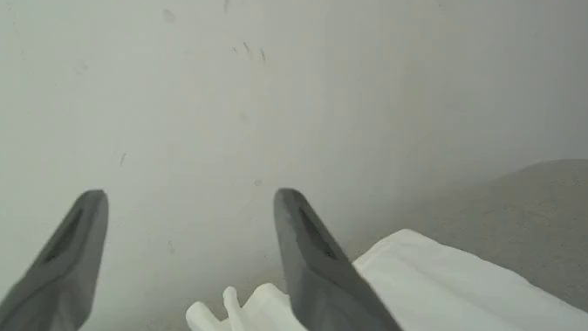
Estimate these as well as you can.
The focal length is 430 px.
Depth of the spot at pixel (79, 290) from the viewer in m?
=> 0.077
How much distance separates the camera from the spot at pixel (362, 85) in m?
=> 0.548
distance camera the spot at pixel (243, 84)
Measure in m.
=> 0.465
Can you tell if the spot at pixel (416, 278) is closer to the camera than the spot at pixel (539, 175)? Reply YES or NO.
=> YES
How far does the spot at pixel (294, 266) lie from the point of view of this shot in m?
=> 0.089
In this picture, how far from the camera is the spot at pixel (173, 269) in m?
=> 0.511
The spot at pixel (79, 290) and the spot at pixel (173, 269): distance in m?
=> 0.458
